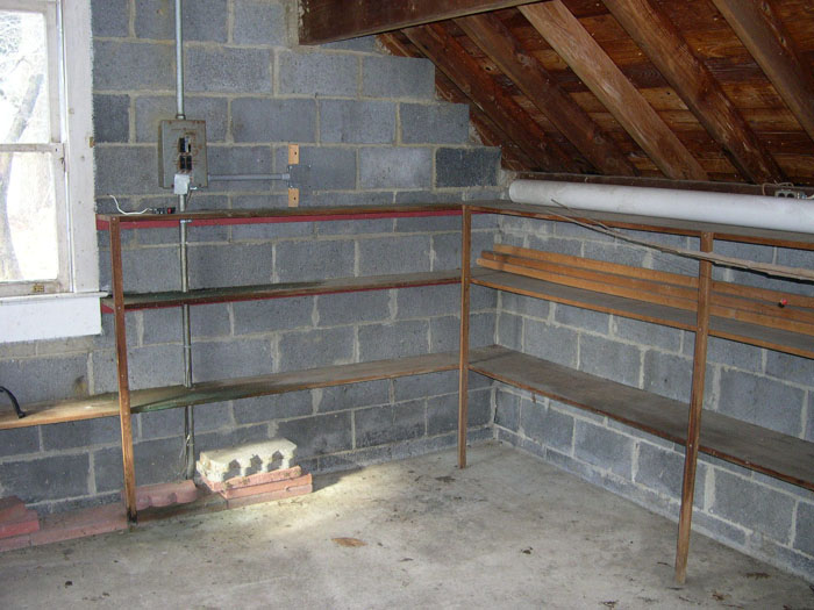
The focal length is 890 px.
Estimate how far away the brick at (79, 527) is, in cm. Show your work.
Opposite edges: (33, 536), (127, 518)
Real size ≈ 36.7 cm
Size in the image = √((127 - 33)² + (536 - 518)²) = 96 px
Distance = focal length × real size / size in the image = 890 × 36.7 / 96 = 340.2 cm
